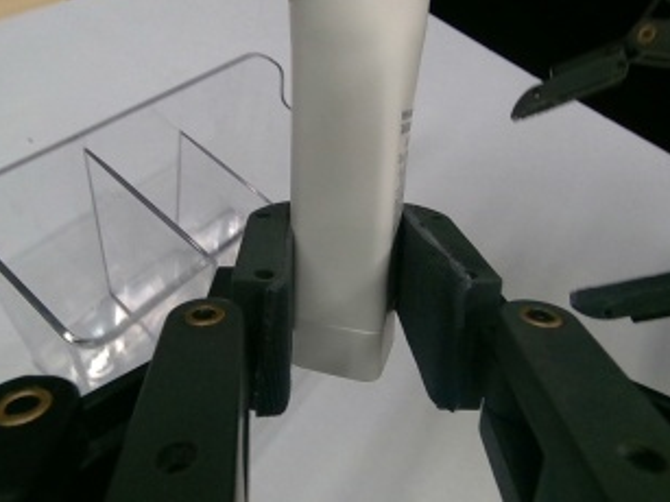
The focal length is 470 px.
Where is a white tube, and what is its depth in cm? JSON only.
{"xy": [359, 16], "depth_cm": 8.2}
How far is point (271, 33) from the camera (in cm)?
38.7
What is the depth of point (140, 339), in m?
0.13
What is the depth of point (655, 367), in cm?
28.4
